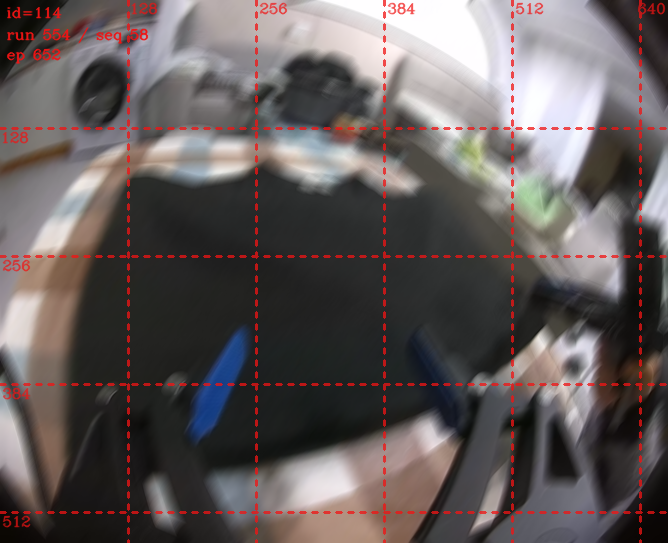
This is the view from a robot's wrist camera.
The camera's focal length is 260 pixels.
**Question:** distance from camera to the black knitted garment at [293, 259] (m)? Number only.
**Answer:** 0.264

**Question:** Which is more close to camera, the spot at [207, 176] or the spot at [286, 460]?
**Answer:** spot at [286, 460]

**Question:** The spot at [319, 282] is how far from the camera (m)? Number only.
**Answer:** 0.253

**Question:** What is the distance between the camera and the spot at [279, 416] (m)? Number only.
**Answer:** 0.147

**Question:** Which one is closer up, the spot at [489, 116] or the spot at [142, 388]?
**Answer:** spot at [142, 388]

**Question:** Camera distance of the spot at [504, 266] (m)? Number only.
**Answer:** 0.574

